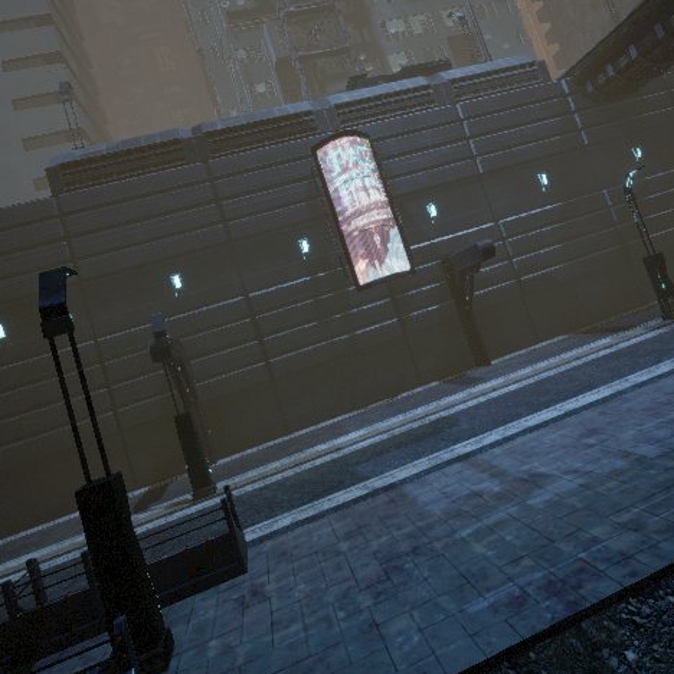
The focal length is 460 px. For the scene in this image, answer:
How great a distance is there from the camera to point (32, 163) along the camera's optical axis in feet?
100

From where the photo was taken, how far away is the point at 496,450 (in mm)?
10156

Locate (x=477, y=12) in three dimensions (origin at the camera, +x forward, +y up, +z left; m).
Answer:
(37.25, 28.31, -12.23)

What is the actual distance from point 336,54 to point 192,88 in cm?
3869

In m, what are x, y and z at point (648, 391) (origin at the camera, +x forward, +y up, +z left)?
(10.64, -1.15, -7.04)

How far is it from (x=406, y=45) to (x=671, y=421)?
3743 cm

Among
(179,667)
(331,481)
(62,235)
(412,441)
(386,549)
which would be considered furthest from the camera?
(62,235)

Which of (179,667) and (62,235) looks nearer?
(179,667)

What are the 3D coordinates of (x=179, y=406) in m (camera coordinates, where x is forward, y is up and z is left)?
(18.33, -2.61, 6.15)

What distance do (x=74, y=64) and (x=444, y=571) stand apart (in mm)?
43642

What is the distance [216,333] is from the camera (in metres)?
18.7

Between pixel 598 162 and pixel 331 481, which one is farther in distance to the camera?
pixel 598 162

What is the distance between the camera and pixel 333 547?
26.9ft

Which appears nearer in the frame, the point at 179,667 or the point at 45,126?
the point at 179,667

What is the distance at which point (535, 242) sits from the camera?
2131 cm

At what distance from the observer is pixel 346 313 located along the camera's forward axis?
1964 cm

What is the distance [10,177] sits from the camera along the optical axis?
3041cm

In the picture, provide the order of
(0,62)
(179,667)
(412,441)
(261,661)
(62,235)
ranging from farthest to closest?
(0,62) > (62,235) > (412,441) > (179,667) > (261,661)

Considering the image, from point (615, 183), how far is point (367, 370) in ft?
51.8

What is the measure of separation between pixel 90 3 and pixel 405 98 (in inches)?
2635

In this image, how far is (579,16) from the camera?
48966mm

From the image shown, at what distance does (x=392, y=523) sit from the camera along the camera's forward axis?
8.38m

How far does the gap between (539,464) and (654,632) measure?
12.7 ft
